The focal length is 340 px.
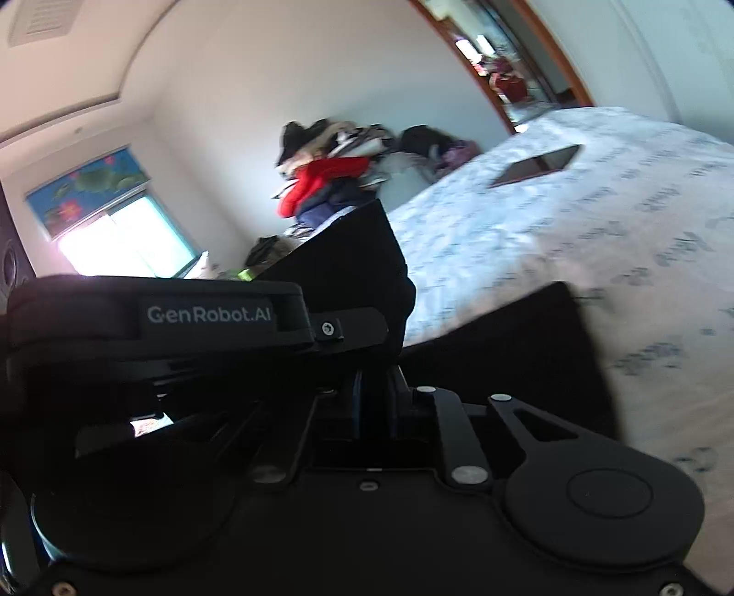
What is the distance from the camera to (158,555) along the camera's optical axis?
3.2 cm

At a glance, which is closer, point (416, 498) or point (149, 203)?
point (416, 498)

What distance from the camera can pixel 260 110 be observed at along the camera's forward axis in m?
2.424

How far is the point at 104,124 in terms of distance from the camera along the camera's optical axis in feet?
7.200

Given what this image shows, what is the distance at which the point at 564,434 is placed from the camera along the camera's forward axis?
6.8cm

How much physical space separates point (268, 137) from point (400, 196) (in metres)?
1.367

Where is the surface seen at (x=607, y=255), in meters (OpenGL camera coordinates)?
(0.185, 0.034, -0.220)

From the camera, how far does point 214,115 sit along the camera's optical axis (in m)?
2.538

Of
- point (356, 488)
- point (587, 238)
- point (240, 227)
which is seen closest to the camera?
point (356, 488)

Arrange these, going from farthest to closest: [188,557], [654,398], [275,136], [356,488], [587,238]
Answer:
[275,136] → [587,238] → [654,398] → [356,488] → [188,557]

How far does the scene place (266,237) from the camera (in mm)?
3153

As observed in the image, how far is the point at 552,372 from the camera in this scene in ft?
0.610

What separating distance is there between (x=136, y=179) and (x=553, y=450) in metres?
3.528

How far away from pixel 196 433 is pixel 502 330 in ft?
0.757

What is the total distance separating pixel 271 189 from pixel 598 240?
2.968m

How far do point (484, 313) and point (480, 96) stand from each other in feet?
7.660

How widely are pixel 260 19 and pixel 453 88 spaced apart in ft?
5.361

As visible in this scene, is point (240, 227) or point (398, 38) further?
point (240, 227)

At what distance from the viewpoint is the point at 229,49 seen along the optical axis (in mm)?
2123

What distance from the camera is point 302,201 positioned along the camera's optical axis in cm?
218.3

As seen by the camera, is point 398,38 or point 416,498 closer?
point 416,498

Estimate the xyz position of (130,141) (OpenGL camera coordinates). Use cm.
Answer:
(-242.6, 158.7, -253.1)

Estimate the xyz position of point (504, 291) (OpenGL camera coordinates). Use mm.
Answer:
(119, 7, -289)
